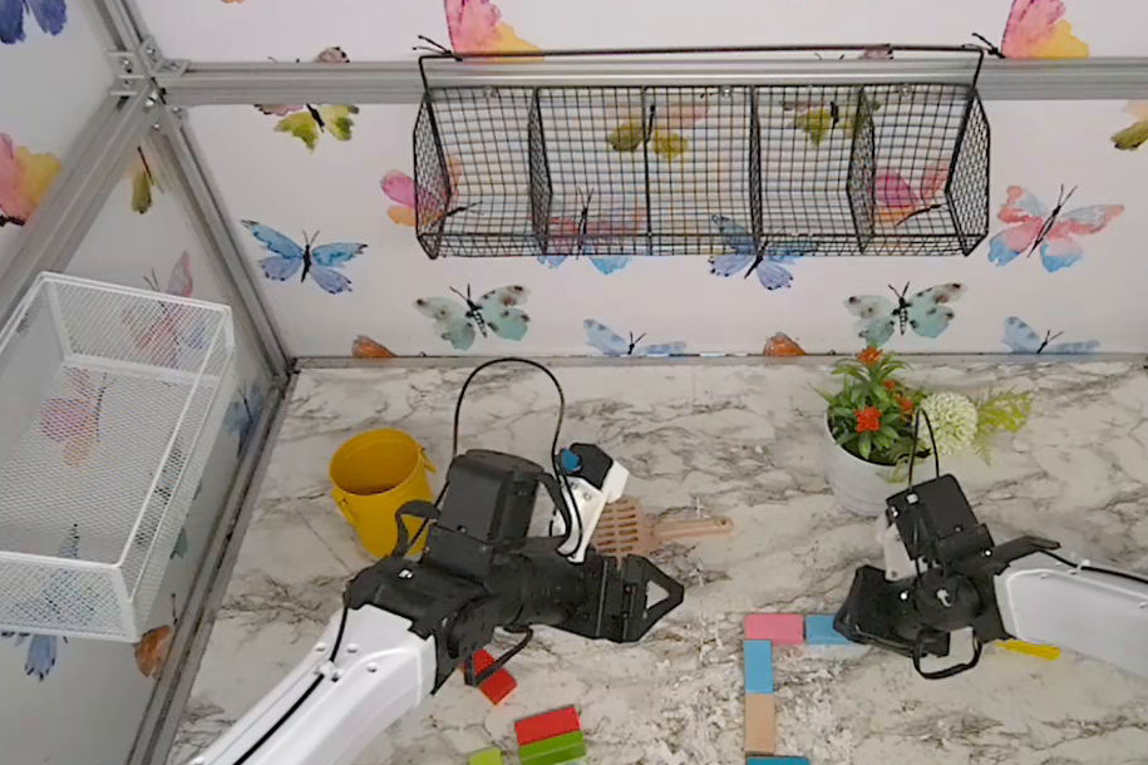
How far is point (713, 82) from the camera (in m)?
0.934
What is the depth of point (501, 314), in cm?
121.9
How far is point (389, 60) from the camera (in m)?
0.939
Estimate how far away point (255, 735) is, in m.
0.483
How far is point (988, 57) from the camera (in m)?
0.936
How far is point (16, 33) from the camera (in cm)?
81.0
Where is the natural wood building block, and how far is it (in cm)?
(760, 711), 92.3 cm
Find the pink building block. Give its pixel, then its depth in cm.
(784, 628), 97.9 cm
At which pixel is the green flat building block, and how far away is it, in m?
(556, 750), 0.887 m
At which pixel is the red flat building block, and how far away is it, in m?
(553, 722), 0.925 m
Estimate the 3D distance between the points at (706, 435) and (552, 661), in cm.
34.4
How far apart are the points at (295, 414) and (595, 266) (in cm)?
42.0
